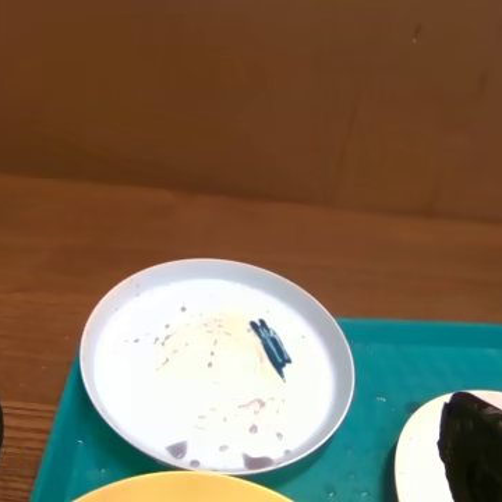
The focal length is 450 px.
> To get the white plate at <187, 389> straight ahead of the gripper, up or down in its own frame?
down
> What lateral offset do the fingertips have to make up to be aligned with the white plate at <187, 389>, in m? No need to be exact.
0.02m left
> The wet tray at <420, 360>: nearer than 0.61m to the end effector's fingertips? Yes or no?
yes
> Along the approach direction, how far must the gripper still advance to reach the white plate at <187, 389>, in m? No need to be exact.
0.16m
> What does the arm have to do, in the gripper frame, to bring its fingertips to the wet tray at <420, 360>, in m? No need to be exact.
0.16m right, 0.16m down and 0.22m forward
